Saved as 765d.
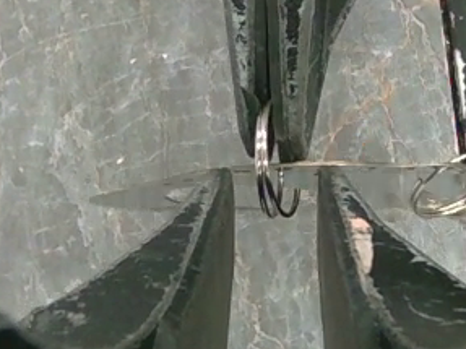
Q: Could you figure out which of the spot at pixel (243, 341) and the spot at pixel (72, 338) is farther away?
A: the spot at pixel (243, 341)
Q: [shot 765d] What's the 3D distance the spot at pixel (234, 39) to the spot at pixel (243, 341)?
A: ~334 millimetres
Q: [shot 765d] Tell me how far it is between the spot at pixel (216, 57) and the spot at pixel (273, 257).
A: ~143 millimetres
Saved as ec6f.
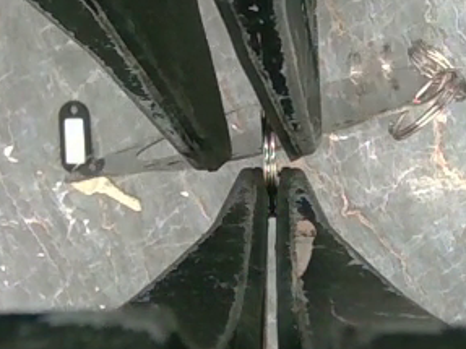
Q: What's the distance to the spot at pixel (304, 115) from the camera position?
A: ~124 millimetres
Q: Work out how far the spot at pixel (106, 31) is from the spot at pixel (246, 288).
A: ~46 millimetres
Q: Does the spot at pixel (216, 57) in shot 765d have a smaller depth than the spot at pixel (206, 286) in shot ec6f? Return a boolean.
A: false
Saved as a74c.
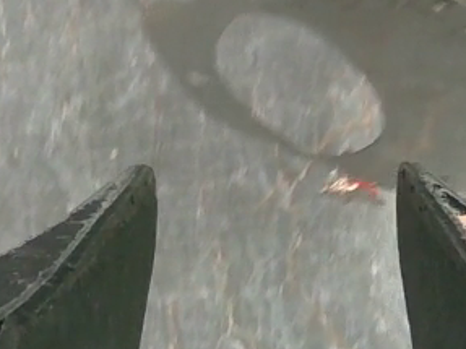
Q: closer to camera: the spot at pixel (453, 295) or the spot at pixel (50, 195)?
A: the spot at pixel (453, 295)
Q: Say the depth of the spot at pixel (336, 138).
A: ~492 millimetres
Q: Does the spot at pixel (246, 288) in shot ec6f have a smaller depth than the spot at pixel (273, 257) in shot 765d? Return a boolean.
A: true
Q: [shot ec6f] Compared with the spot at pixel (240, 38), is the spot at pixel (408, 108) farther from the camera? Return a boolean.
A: true
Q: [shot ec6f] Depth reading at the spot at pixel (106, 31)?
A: ~109 millimetres
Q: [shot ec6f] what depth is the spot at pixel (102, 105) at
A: ~465 millimetres
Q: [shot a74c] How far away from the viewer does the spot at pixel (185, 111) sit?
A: ~517 millimetres
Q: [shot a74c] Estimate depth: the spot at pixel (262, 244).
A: ~484 millimetres
